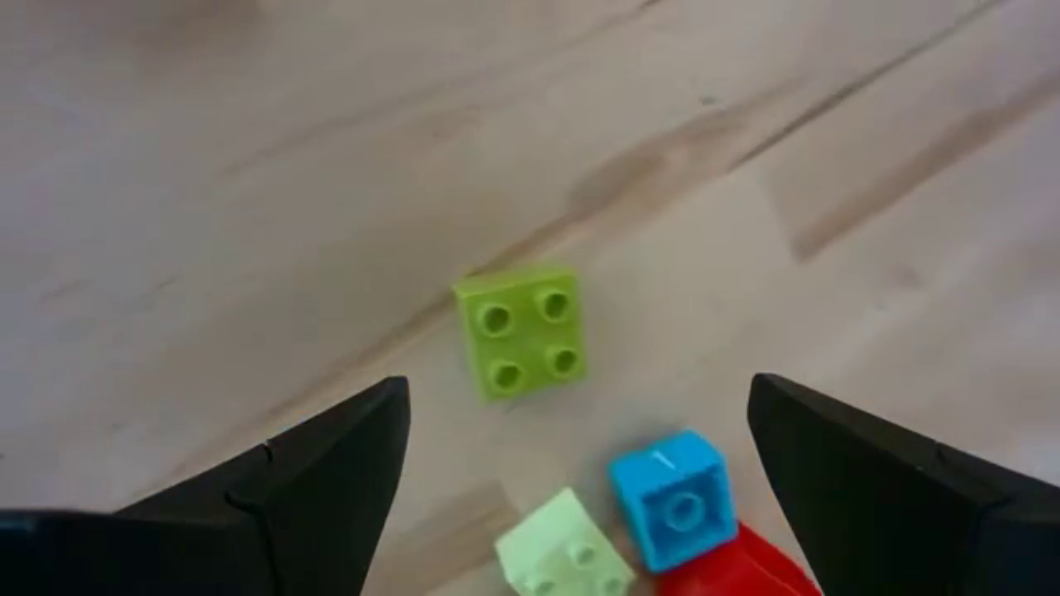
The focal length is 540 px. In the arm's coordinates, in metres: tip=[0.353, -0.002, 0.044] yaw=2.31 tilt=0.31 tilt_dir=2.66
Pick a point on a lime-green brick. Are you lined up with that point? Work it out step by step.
Lime-green brick: pixel (519, 330)
Spot straight below the gripper: (533, 341)
Offset right in the image ≈ -0.004 m
Offset up in the image ≈ 0.003 m
Image right, in the arm's axes = (cos(yaw), sin(yaw)) = (cos(2.31), sin(2.31)) = (-0.674, 0.739)
Image up, in the arm's axes = (-sin(yaw), cos(yaw)) = (-0.739, -0.674)
Move = offset right × image right + offset up × image up = -0.004 × (-0.674, 0.739) + 0.003 × (-0.739, -0.674) = (0.000, -0.005) m
Goal = tip + move = (0.353, -0.002) + (0.000, -0.005) = (0.353, -0.007) m
Length of the move = √(0.000² + (-0.005)²) = 0.005 m
Lined up (within 0.02 m)? 0.005 < 0.02, so yes
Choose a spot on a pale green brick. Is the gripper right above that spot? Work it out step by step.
Pale green brick: pixel (563, 545)
Spot straight below the gripper: (533, 341)
Offset right in the image ≈ 0.009 m
Offset up in the image ≈ -0.067 m
Image right, in the arm's axes = (cos(yaw), sin(yaw)) = (cos(2.31), sin(2.31)) = (-0.674, 0.739)
Image up, in the arm's axes = (-sin(yaw), cos(yaw)) = (-0.739, -0.674)
Move = offset right × image right + offset up × image up = 0.009 × (-0.674, 0.739) + (-0.067) × (-0.739, -0.674) = (0.043, 0.052) m
Goal = tip + move = (0.353, -0.002) + (0.043, 0.052) = (0.396, 0.050) m
Length of the move = √(0.043² + 0.052²) = 0.067 m
Lined up (within 0.02 m)? 0.067 ≥ 0.02, so no
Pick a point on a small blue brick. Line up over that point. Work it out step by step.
Small blue brick: pixel (671, 495)
Spot straight below the gripper: (533, 341)
Offset right in the image ≈ 0.045 m
Offset up in the image ≈ -0.056 m
Image right, in the arm's axes = (cos(yaw), sin(yaw)) = (cos(2.31), sin(2.31)) = (-0.674, 0.739)
Image up, in the arm's axes = (-sin(yaw), cos(yaw)) = (-0.739, -0.674)
Move = offset right × image right + offset up × image up = 0.045 × (-0.674, 0.739) + (-0.056) × (-0.739, -0.674) = (0.011, 0.071) m
Goal = tip + move = (0.353, -0.002) + (0.011, 0.071) = (0.364, 0.069) m
Length of the move = √(0.011² + 0.071²) = 0.072 m
Lined up before the move (within 0.02 m)? 0.072 ≥ 0.02, so no
